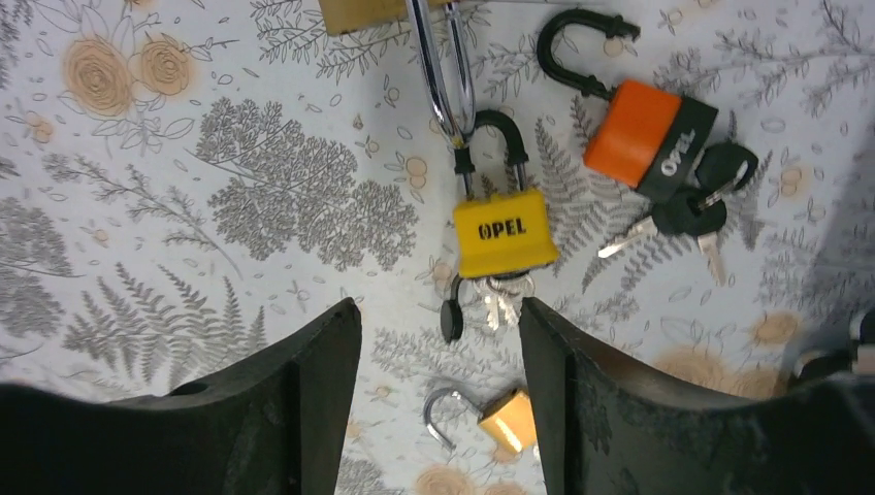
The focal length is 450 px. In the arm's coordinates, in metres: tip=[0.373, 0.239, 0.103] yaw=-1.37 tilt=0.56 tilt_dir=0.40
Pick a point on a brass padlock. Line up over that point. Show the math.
Brass padlock: at (506, 422)
Where the gripper would land: (459, 243)
Offset right in the picture ≈ 0.027 m
Offset up in the picture ≈ -0.118 m
Picture right, in the arm's axes = (cos(yaw), sin(yaw)) = (cos(-1.37), sin(-1.37)) = (0.199, -0.980)
Picture up, in the arm's axes = (-sin(yaw), cos(yaw)) = (0.980, 0.199)
Move = offset right * picture right + offset up * picture up = 0.027 * (0.199, -0.980) + (-0.118) * (0.980, 0.199) = (-0.110, -0.050) m
Target = tip + move = (0.373, 0.239) + (-0.110, -0.050) = (0.263, 0.189) m
Length of the move = sqrt((-0.110)^2 + (-0.050)^2) = 0.121 m
Lined up before moving (within 0.02 m)? 0.121 >= 0.02, so no
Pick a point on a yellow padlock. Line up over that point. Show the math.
Yellow padlock: at (503, 224)
Where the gripper would land: (459, 243)
Offset right in the picture ≈ 0.020 m
Offset up in the picture ≈ 0.010 m
Picture right, in the arm's axes = (cos(yaw), sin(yaw)) = (cos(-1.37), sin(-1.37)) = (0.199, -0.980)
Picture up, in the arm's axes = (-sin(yaw), cos(yaw)) = (0.980, 0.199)
Move = offset right * picture right + offset up * picture up = 0.020 * (0.199, -0.980) + 0.010 * (0.980, 0.199) = (0.014, -0.018) m
Target = tip + move = (0.373, 0.239) + (0.014, -0.018) = (0.387, 0.221) m
Length of the move = sqrt(0.014^2 + (-0.018)^2) = 0.023 m
Lined up before moving (within 0.02 m)? 0.023 >= 0.02, so no
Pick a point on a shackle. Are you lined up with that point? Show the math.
Shackle: at (603, 23)
Where the gripper would land: (459, 243)
Offset right in the picture ≈ 0.061 m
Offset up in the picture ≈ 0.098 m
Picture right, in the arm's axes = (cos(yaw), sin(yaw)) = (cos(-1.37), sin(-1.37)) = (0.199, -0.980)
Picture up, in the arm's axes = (-sin(yaw), cos(yaw)) = (0.980, 0.199)
Move = offset right * picture right + offset up * picture up = 0.061 * (0.199, -0.980) + 0.098 * (0.980, 0.199) = (0.108, -0.040) m
Target = tip + move = (0.373, 0.239) + (0.108, -0.040) = (0.481, 0.199) m
Length of the move = sqrt(0.108^2 + (-0.040)^2) = 0.115 m
Lined up (within 0.02 m)? 0.115 >= 0.02, so no
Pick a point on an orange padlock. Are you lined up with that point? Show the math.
Orange padlock: at (645, 146)
Where the gripper would land: (459, 243)
Offset right in the picture ≈ 0.081 m
Offset up in the picture ≈ 0.046 m
Picture right, in the arm's axes = (cos(yaw), sin(yaw)) = (cos(-1.37), sin(-1.37)) = (0.199, -0.980)
Picture up, in the arm's axes = (-sin(yaw), cos(yaw)) = (0.980, 0.199)
Move = offset right * picture right + offset up * picture up = 0.081 * (0.199, -0.980) + 0.046 * (0.980, 0.199) = (0.061, -0.070) m
Target = tip + move = (0.373, 0.239) + (0.061, -0.070) = (0.434, 0.169) m
Length of the move = sqrt(0.061^2 + (-0.070)^2) = 0.093 m
Lined up (within 0.02 m)? 0.093 >= 0.02, so no
